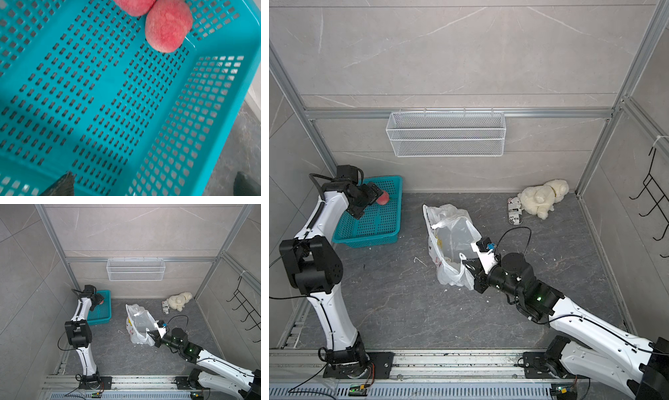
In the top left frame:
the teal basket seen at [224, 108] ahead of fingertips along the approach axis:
4.3 inches
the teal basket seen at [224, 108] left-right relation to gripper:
Right
